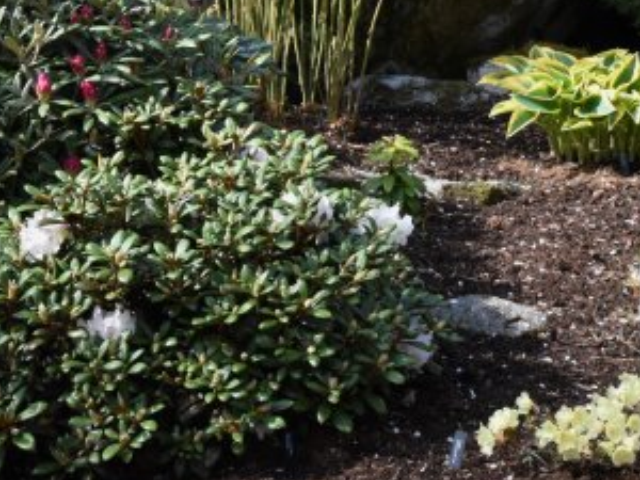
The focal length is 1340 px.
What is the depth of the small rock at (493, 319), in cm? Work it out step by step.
Edges: (440, 308), (545, 321)
Actual size ≈ 27.8 cm
Apparent size = √((545 − 440)² + (321 − 308)²) = 106 px
Distance = focal length × actual size ÷ apparent size = 1340 × 27.8 ÷ 106 = 351.4 cm
